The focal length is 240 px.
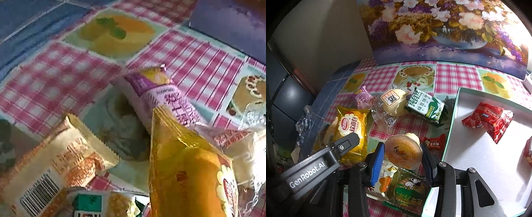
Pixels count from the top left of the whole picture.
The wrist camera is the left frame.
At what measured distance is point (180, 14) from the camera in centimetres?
39.6

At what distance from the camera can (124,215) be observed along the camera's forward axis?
154 mm

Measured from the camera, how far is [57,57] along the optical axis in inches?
12.19

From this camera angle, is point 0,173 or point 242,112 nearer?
point 0,173

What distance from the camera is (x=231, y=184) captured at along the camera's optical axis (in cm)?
10.7

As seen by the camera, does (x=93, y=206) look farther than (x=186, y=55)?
No

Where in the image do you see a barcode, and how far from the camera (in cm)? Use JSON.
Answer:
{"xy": [40, 195], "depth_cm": 16.3}

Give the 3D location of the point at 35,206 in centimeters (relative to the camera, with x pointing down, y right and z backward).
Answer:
(6.6, -7.7, -15.9)

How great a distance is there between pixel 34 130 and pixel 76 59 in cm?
11.1

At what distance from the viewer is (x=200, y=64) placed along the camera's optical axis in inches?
12.08

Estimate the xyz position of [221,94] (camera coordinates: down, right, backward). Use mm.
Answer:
(-19, 105, -273)

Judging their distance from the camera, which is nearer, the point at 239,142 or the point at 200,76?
the point at 239,142

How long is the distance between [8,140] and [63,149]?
0.308 feet

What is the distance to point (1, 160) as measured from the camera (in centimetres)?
21.4

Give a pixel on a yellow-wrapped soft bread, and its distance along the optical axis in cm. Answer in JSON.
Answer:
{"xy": [192, 205], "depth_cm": 9.8}

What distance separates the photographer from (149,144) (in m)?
0.225

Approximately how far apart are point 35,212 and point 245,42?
34.3 cm

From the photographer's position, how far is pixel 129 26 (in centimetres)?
36.0

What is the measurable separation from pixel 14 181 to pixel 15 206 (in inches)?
0.75
